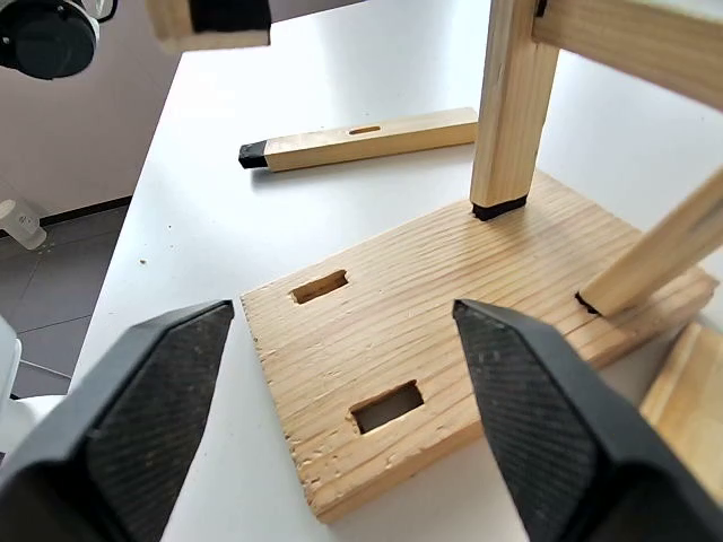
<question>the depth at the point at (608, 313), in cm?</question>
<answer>16.8cm</answer>
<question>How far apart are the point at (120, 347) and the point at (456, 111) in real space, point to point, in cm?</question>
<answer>34.4cm</answer>
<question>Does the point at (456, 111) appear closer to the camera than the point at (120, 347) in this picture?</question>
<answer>no</answer>
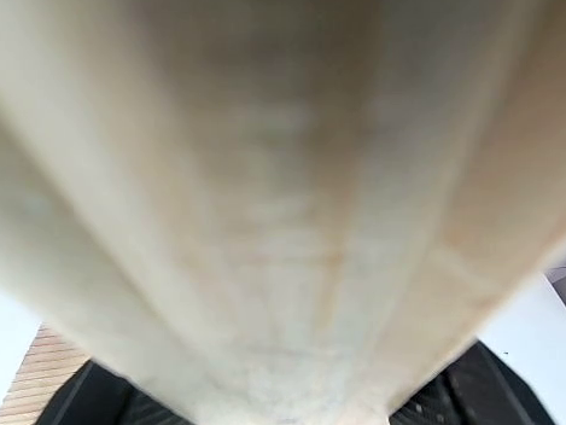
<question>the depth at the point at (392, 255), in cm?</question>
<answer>4.9cm</answer>
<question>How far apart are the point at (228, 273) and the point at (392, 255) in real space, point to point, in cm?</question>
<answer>2.2cm</answer>
